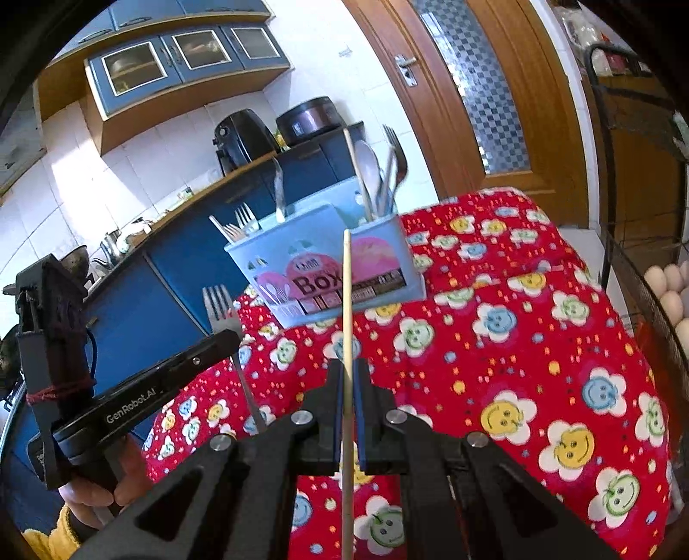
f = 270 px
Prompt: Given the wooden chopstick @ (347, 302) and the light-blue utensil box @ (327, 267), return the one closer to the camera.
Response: wooden chopstick

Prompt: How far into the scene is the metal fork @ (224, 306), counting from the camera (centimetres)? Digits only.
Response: 19.6

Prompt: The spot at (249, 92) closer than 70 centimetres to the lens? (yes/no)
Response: no

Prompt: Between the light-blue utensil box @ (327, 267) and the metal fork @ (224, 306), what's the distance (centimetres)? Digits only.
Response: 11.0

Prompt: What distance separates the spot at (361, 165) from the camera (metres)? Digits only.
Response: 0.249

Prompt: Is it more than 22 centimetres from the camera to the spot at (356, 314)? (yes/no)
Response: yes

